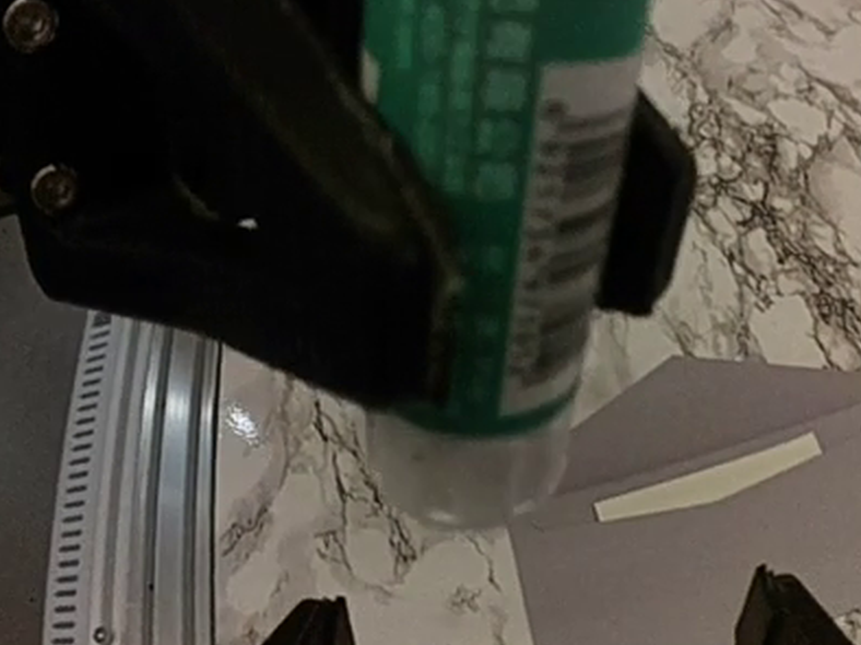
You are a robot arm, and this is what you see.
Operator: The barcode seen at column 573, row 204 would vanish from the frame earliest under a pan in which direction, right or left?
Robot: left
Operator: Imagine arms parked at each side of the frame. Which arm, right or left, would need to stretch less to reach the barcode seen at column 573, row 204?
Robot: right
